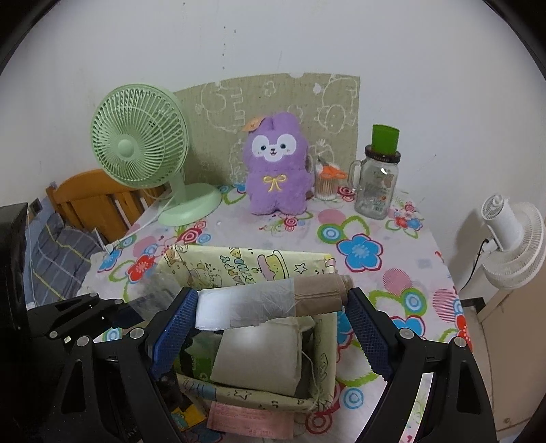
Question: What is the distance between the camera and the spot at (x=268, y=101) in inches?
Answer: 16.1

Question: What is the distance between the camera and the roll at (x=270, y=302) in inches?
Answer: 4.3

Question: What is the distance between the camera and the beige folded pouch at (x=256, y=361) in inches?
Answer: 5.6

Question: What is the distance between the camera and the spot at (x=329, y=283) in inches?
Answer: 4.4

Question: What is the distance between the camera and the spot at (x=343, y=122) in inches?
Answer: 16.2

